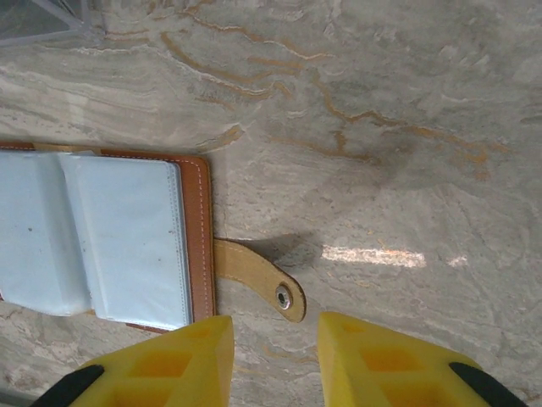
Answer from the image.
lateral delta fingertips to the card holder at (128, 229) left 0.072 meters
The card holder at (128, 229): how far in front of the fingers, along the direction the hand points? 0.073 meters
